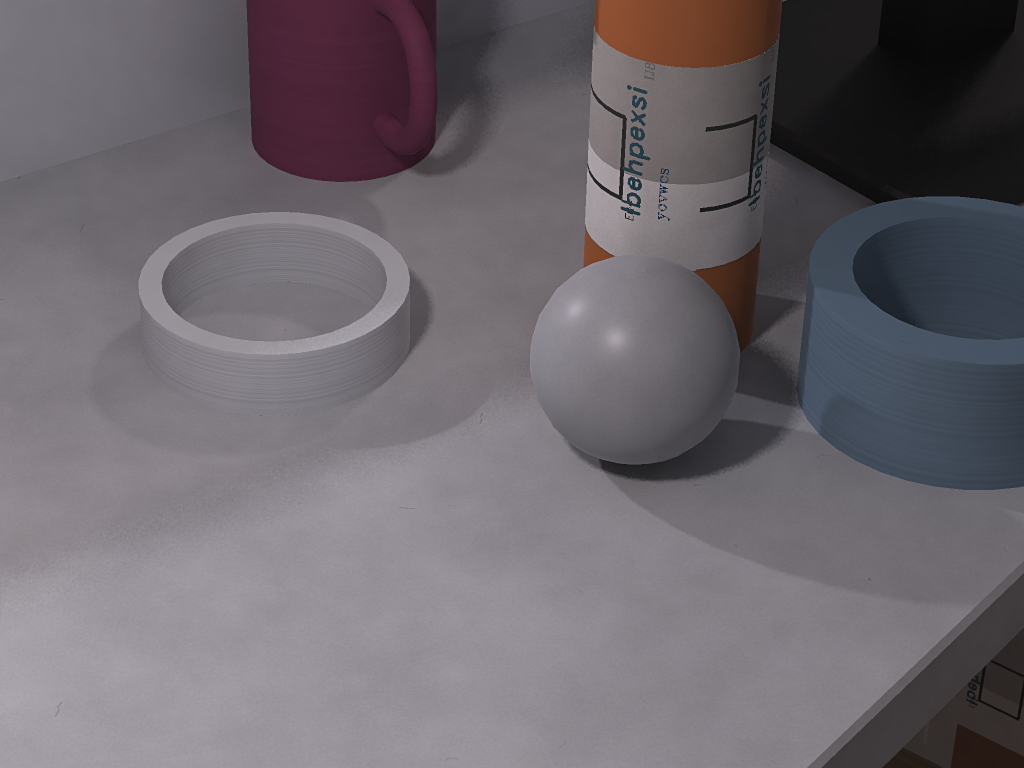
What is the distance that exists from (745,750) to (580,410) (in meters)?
0.130

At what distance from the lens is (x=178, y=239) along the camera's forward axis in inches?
35.14

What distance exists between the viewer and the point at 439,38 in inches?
42.10

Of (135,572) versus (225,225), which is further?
(225,225)

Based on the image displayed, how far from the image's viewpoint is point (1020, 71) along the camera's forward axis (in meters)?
1.044

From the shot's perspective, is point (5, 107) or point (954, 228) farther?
point (5, 107)

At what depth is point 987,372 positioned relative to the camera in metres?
0.797

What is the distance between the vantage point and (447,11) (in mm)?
1065

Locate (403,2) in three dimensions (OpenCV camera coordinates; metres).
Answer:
(-0.039, -0.137, 0.925)

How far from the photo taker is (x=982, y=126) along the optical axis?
100.4cm

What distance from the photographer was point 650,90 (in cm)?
81.7

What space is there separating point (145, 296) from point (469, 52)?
0.256 m

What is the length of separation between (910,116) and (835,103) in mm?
30

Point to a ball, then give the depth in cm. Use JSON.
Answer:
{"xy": [635, 359], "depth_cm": 78.6}

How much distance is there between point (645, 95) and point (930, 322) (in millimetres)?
145

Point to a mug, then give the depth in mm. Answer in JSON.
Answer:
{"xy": [342, 85], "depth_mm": 954}

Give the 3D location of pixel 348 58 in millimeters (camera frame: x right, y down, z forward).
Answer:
(-60, -120, 948)

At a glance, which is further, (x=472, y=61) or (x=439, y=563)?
(x=472, y=61)

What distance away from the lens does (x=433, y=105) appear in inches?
36.57
